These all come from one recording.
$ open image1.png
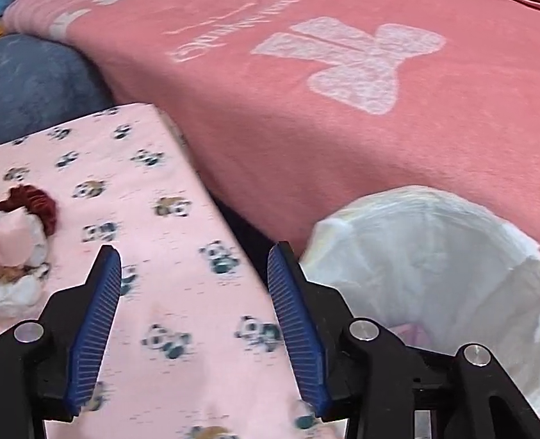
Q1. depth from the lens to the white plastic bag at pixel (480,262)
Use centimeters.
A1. Around 36.2 centimeters.

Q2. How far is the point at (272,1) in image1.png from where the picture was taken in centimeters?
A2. Maybe 64.8 centimeters.

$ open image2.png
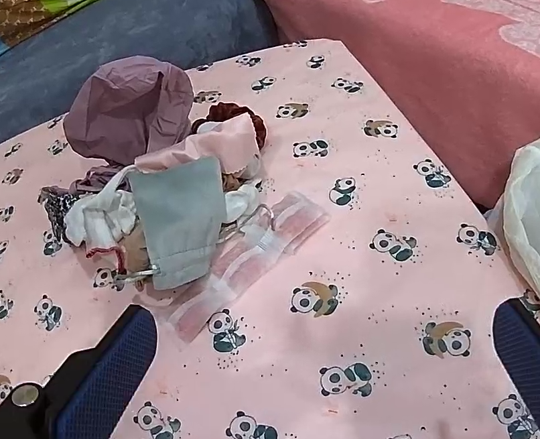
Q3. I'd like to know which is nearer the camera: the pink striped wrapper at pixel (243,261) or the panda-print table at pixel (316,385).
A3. The nearer one is the panda-print table.

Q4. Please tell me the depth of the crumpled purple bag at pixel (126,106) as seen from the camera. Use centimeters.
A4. Roughly 34.4 centimeters.

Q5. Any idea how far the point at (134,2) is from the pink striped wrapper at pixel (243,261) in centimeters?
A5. Somewhere around 79.6 centimeters.

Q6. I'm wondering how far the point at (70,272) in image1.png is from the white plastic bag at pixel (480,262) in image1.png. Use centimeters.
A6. About 39.3 centimeters, straight-line.

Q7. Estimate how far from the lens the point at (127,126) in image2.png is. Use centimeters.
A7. Looks like 37.3 centimeters.

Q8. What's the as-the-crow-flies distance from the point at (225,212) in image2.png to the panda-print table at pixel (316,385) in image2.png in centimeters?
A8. 15.2 centimeters or so.

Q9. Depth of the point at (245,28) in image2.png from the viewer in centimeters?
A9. The depth is 77.1 centimeters.

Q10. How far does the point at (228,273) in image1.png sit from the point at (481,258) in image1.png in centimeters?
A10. I get 24.9 centimeters.

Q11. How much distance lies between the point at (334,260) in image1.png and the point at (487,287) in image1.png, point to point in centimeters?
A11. Around 17.5 centimeters, point to point.

